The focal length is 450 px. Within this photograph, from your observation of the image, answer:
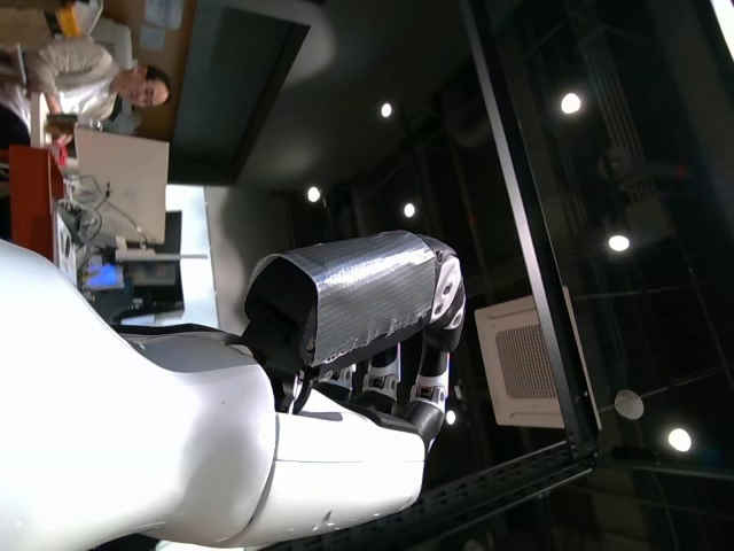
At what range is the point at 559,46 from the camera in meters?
3.205

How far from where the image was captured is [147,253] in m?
1.631

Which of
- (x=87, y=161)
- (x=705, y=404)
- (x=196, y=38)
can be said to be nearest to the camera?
(x=87, y=161)

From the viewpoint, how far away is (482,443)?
3.724 meters

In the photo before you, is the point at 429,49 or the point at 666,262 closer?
the point at 666,262

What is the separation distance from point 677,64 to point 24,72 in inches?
130.14

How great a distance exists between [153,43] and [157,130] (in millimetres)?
1061

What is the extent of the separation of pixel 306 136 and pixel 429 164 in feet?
4.116

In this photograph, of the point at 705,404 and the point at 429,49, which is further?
the point at 429,49

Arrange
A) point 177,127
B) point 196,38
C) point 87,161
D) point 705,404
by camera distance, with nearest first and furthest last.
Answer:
point 87,161
point 705,404
point 196,38
point 177,127

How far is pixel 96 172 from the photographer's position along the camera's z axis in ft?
5.557

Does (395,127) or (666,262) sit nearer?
(666,262)

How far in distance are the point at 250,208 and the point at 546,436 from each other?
3.884 metres

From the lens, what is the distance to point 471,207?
12.892 feet

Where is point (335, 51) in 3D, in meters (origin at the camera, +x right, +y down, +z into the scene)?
(-0.281, -1.791, 3.545)

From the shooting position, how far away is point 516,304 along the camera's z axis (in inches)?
120.90

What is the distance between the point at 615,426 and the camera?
306.8 centimetres

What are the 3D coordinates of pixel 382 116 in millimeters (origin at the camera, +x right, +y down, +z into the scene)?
(111, -1567, 4377)

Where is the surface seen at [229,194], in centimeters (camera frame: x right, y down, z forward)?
(-163.8, -96.8, 523.3)

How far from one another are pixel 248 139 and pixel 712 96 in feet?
12.610

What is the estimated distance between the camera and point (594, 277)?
311.8 cm

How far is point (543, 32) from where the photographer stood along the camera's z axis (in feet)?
10.862

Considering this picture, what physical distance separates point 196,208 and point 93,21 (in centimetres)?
224.3
